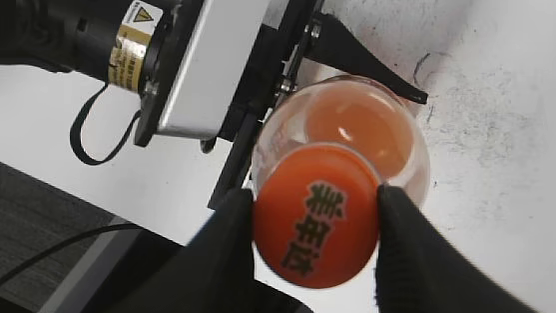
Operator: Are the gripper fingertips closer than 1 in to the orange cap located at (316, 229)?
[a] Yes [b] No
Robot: a
